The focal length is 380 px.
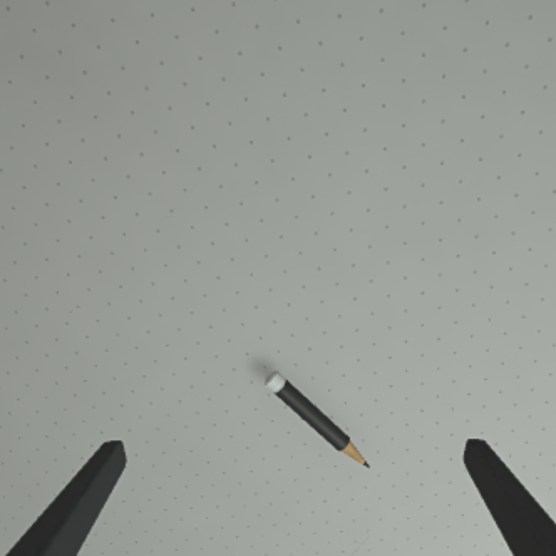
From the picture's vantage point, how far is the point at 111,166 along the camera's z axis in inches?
8.01

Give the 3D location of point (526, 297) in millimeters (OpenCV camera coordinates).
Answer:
(134, 12, 191)

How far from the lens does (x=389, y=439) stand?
215 mm

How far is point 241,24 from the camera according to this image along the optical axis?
0.609 ft

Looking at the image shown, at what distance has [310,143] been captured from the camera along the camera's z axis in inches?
7.51

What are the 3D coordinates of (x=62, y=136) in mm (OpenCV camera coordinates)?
(-101, -64, 203)

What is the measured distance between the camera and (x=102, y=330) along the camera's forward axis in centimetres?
22.1

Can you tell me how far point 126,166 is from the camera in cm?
20.3

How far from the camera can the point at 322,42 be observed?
0.183 metres

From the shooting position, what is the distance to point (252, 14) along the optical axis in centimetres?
18.5

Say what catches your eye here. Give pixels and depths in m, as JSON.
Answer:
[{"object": "pen", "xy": [312, 416], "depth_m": 0.206}]
